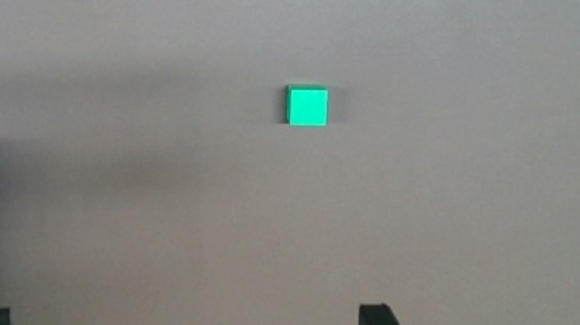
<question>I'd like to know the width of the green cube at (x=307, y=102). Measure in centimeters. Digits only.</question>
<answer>3.8</answer>
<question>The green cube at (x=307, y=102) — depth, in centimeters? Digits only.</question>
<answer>57.5</answer>
